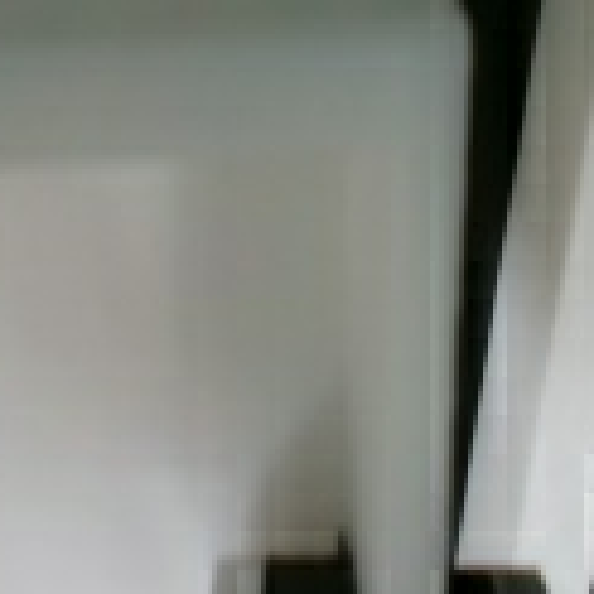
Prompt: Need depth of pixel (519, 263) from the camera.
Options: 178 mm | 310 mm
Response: 178 mm

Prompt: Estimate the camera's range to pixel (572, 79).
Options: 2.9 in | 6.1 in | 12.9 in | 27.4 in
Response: 6.1 in

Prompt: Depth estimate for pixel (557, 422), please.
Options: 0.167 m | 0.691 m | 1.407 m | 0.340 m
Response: 0.167 m

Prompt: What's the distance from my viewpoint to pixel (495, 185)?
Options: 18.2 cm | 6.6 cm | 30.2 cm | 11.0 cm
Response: 18.2 cm

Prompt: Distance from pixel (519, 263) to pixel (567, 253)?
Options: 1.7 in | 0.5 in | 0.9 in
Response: 0.9 in

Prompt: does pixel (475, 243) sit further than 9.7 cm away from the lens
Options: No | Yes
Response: Yes

